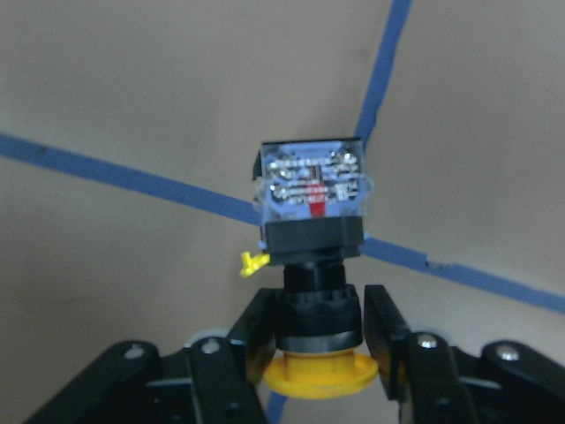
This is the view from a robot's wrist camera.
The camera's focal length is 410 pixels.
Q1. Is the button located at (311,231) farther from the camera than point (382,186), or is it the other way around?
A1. point (382,186)

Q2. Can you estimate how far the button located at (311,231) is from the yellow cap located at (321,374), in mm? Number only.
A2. 45

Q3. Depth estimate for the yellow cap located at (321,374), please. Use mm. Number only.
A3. 130

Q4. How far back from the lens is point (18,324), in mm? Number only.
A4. 184

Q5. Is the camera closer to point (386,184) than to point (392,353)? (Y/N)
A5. N

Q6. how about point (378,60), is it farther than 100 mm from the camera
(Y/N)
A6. Y

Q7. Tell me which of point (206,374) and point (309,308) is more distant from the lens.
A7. point (309,308)

